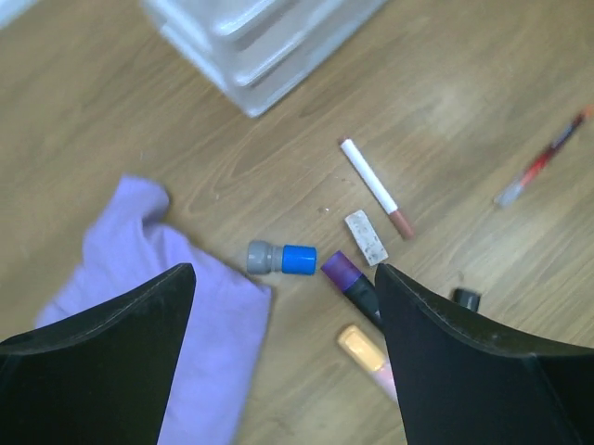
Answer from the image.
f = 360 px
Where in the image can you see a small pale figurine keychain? Not in view
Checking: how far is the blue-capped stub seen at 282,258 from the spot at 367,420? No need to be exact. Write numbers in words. Seven inches
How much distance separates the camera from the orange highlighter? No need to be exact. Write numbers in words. Thirteen inches
